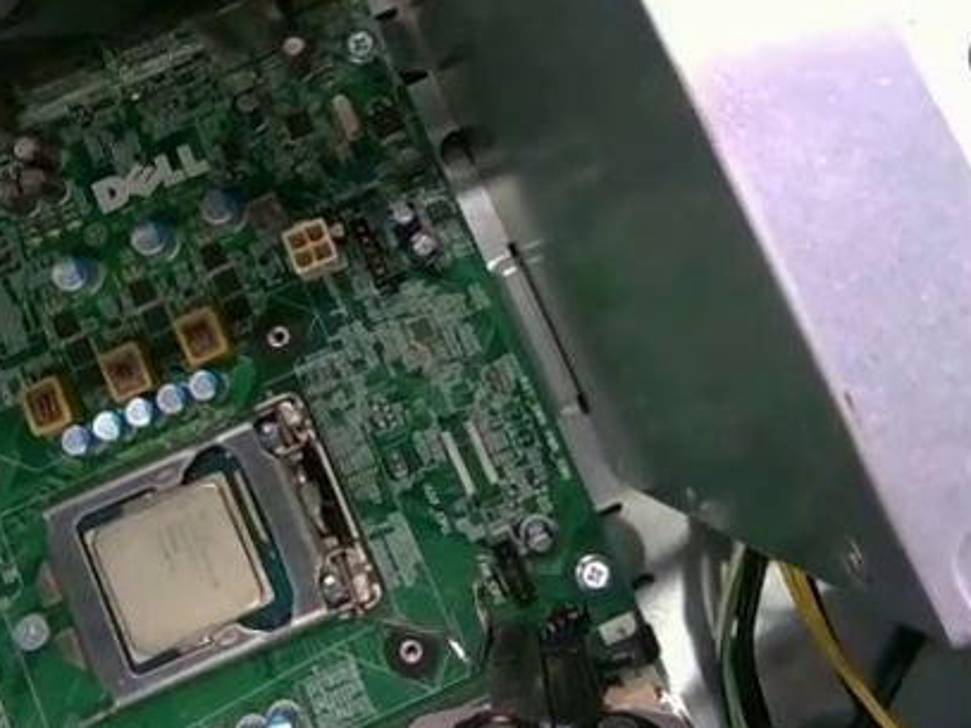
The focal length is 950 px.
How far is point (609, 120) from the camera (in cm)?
10.5
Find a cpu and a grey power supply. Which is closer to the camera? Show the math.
Cpu: at (180, 557), depth ≈ 20.3 cm
Grey power supply: at (840, 139), depth ≈ 7.9 cm
Compare the depths: 7.9 < 20.3
Closer: grey power supply
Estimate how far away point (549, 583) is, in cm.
21.1
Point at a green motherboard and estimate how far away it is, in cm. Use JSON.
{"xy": [172, 309], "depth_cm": 21.6}
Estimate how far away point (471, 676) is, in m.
0.205
